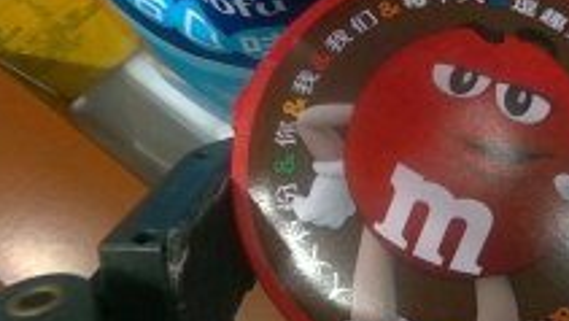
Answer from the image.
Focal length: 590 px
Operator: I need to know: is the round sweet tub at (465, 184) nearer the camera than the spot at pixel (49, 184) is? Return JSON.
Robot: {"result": true}
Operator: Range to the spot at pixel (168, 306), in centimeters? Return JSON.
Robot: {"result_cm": 7.2}
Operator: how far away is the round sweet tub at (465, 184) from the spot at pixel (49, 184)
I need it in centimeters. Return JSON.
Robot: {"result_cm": 13.2}
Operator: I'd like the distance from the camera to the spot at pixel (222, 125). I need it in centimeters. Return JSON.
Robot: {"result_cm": 23.6}
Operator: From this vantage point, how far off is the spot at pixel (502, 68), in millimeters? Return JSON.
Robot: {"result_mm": 81}
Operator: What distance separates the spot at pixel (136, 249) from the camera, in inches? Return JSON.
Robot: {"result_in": 2.8}
